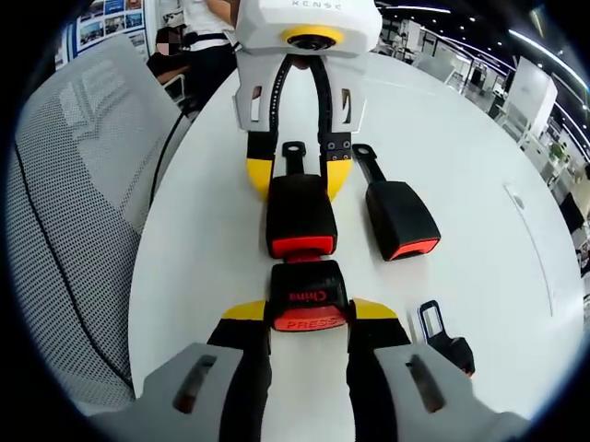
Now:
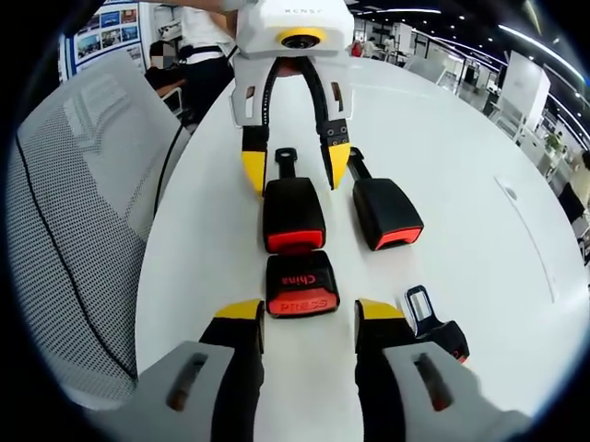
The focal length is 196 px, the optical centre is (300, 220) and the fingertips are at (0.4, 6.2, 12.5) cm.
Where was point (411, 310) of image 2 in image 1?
[423, 326]
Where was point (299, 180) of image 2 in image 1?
[307, 178]
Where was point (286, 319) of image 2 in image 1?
[293, 333]
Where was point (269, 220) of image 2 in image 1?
[274, 223]
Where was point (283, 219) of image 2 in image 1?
[289, 223]
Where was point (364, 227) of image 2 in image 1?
[378, 235]
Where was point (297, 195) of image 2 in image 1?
[305, 197]
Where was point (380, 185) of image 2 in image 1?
[395, 189]
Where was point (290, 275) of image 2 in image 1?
[299, 290]
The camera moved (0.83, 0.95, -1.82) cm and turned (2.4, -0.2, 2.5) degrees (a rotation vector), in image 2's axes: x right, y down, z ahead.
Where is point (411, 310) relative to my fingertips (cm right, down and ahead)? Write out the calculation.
Same point in image 1: (423, 326)
Lens distortion: too large to triangulate
Estimated depth: about 13.2 cm
Right of the camera: about 9.3 cm
Down from the camera: about 7.5 cm
Offset = (right, down, depth) - fingertips = (9.3, 7.5, 13.2) - (0.4, 6.2, 12.5) = (8.9, 1.3, 0.7) cm
Would closing now pinch that exact spot? no
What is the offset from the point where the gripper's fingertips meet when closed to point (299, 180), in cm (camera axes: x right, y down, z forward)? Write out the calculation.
Same point in image 1: (307, 178)
Lens distortion: small
With the camera's turn undone = (307, 178) rotated by (-2.4, 0.2, -2.5) degrees = (306, 186)
Parallax in x = 306 - 299 = 7 px, too small to triangulate
Estimated depth: about 19.3 cm
Right of the camera = (x - centre x) * depth / focal length = (299 - 300) * 19.3 / 196 = -0.1 cm
Down from the camera = (y - centre y) * depth / focal length = (180 - 220) * 19.3 / 196 = -3.9 cm
Offset = (right, down, depth) - fingertips = (-0.1, -3.9, 19.3) - (0.4, 6.2, 12.5) = (-0.5, -10.1, 6.8) cm
Would closing now pinch that exact spot? no
